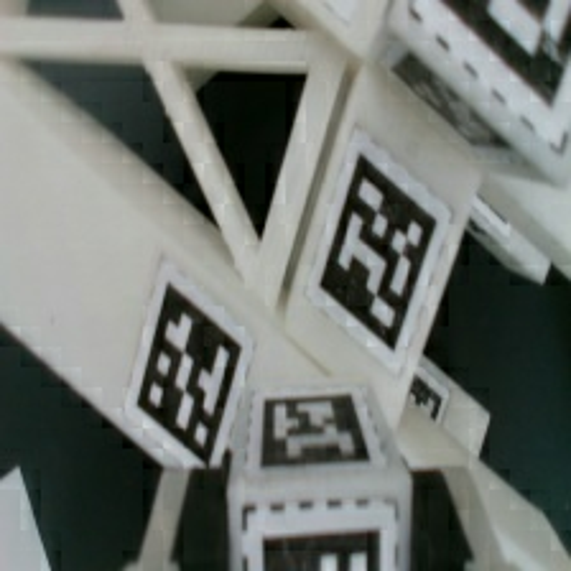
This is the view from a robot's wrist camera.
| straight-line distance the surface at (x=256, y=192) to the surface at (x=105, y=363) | 9.2 centimeters. |
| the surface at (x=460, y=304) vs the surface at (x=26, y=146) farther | The surface at (x=460, y=304). |
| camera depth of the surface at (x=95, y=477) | 22.8 centimeters. |
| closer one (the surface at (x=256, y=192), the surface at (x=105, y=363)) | The surface at (x=105, y=363). |
